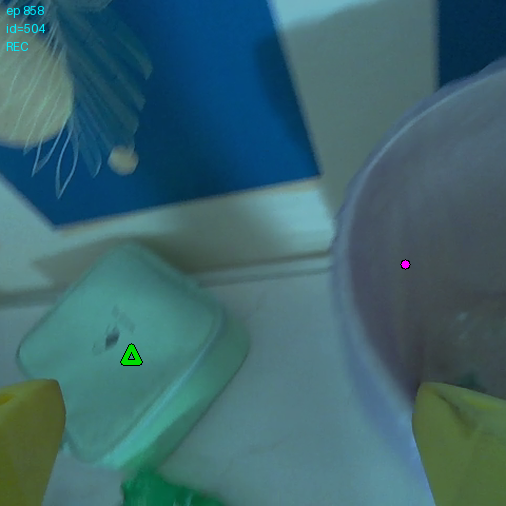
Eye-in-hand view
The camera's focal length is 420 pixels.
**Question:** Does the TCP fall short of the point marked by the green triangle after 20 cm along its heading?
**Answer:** yes

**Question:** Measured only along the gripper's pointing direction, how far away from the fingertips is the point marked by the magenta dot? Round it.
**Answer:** The forward offset of the point marked by the magenta dot from the gripper's fingertips along the gripper's axis is 19 cm.

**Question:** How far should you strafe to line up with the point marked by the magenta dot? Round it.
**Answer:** The horizontal offset in the image from the tool tip to the point marked by the magenta dot is 12 cm to the right.

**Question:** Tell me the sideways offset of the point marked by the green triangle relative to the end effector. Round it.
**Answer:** Measured left/right from the fingertips, the point marked by the green triangle sits 12 cm to the left.

